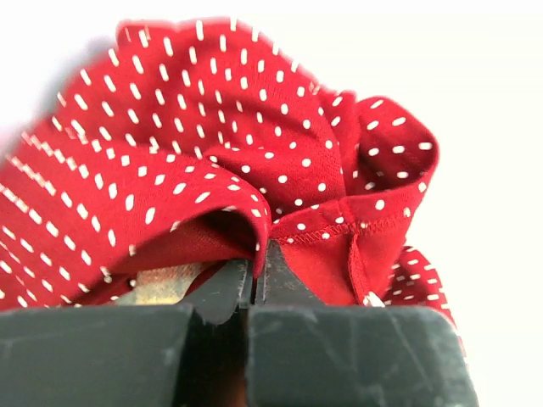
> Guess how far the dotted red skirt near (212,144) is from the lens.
16.7 centimeters.
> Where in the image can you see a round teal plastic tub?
I don't see a round teal plastic tub.
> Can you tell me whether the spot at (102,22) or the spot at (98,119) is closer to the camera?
The spot at (98,119).
